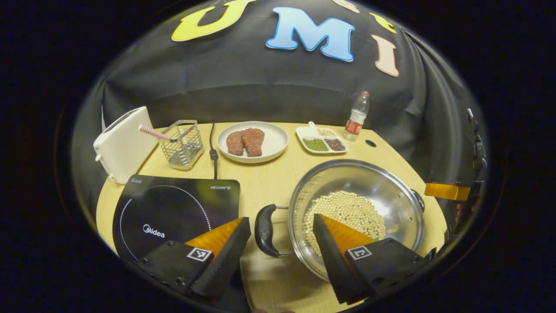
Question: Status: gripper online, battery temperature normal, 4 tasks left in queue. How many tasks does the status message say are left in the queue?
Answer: There are 4 tasks left in the queue.

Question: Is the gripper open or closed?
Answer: The gripper is open.

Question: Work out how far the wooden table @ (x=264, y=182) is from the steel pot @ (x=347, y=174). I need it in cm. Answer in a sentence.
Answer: The wooden table @ (x=264, y=182) and the steel pot @ (x=347, y=174) sit about 19.0 cm from each other.

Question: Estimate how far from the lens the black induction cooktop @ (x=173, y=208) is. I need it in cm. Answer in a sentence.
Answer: The distance between the lens and the black induction cooktop @ (x=173, y=208) is 17.7 cm.

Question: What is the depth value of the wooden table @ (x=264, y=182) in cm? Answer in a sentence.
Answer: The camera sees the wooden table @ (x=264, y=182) at a depth of 31.9 cm.

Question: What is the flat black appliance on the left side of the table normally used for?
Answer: It is normally used for heating pots and pans to cook food.

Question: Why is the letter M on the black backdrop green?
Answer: It isn't green; it's blue.

